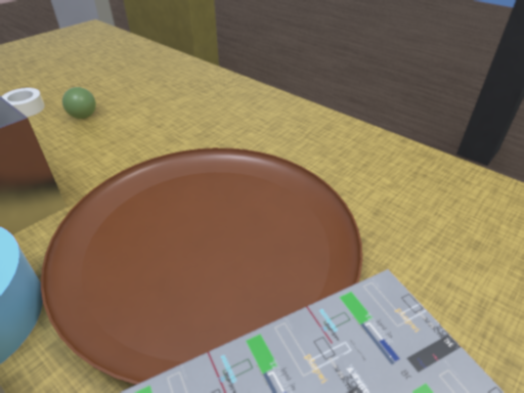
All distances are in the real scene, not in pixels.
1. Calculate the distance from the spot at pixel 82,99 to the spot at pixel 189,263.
29.0 cm
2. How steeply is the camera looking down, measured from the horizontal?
41 deg
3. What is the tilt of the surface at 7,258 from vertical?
90 deg
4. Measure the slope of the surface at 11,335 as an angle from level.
90 deg
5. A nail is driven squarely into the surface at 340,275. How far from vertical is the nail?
22 deg
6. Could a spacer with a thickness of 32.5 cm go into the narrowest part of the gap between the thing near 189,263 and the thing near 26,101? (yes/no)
no
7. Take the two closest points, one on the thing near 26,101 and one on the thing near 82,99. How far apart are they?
4.5 cm
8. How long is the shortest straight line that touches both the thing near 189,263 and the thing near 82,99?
14.8 cm
